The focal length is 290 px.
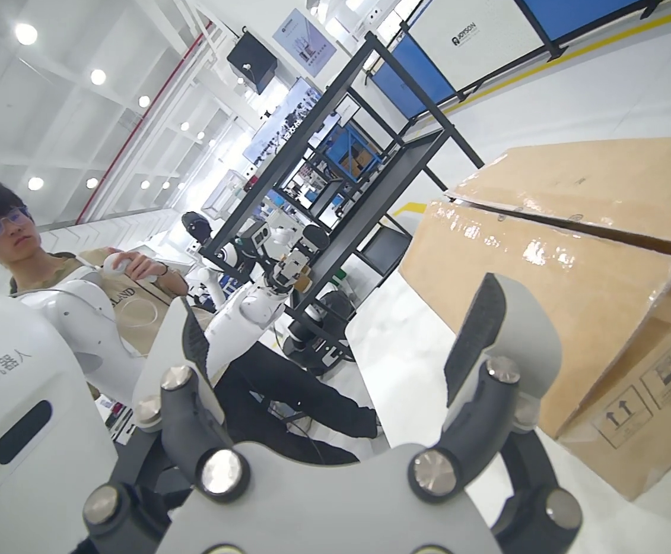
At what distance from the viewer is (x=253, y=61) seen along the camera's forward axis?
129.00 inches

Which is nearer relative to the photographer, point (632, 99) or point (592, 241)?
point (592, 241)

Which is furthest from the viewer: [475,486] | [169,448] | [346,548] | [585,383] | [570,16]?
[570,16]

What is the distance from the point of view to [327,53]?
3.15 meters

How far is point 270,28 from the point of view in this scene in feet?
10.06

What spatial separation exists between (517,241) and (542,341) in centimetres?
18.5

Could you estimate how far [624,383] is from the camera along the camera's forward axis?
14.7 centimetres

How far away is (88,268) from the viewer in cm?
77.3

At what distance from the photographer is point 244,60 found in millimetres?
3279

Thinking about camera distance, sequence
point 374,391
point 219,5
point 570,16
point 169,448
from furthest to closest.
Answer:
point 219,5 > point 570,16 > point 374,391 > point 169,448

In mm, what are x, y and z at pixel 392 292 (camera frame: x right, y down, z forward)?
(141, 50, 731)

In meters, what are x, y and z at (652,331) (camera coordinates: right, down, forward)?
(0.170, 0.030, 0.139)

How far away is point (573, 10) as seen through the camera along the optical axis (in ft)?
5.68

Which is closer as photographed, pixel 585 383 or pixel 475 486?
pixel 585 383

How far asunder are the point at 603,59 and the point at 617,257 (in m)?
2.54

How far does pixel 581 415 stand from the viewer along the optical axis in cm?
15.7

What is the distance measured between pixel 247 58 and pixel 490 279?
4263mm

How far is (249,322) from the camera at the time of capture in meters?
0.63

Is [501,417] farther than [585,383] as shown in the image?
No

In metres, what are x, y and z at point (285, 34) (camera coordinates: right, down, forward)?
(-0.588, -2.778, 3.090)

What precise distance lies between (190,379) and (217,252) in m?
0.84

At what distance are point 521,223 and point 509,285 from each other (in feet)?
0.58

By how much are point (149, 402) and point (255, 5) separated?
14.111ft
